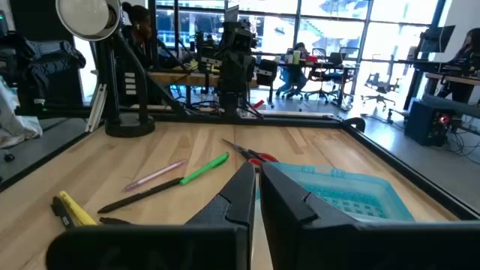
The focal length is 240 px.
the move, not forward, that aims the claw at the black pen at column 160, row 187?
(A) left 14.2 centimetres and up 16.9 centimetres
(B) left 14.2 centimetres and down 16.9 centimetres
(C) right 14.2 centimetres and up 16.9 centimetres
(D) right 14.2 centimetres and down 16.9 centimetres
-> B
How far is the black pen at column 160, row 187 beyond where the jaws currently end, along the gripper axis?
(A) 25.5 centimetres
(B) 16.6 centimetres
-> A
